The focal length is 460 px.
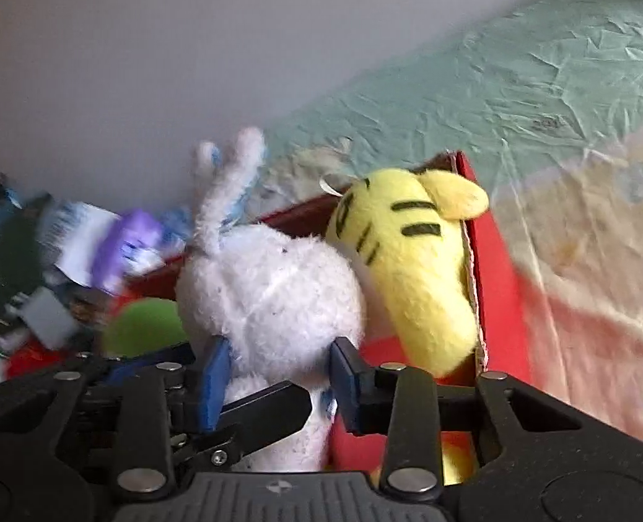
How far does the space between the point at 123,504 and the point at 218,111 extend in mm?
658

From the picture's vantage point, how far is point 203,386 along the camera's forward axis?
0.10 metres

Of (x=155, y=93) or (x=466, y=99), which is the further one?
(x=155, y=93)

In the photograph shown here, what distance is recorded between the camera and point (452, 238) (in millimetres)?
170

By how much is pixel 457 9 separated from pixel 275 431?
555 mm

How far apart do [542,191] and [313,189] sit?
25.5 centimetres

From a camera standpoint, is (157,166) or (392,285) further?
(157,166)

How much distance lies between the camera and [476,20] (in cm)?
50.8

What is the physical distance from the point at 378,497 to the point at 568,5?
0.57 meters

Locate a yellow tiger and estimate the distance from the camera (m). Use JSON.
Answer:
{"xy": [411, 265], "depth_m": 0.161}

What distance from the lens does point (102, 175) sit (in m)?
0.76

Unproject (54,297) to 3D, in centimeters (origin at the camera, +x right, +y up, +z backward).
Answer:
(-38.3, -5.7, -58.5)

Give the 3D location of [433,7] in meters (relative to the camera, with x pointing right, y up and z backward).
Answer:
(0.145, 0.312, -0.502)

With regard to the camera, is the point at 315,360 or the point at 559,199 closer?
the point at 315,360

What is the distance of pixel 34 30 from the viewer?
0.53m

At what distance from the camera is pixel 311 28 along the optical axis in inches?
21.20

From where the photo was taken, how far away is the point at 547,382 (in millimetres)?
250

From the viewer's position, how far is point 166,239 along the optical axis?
0.67 meters
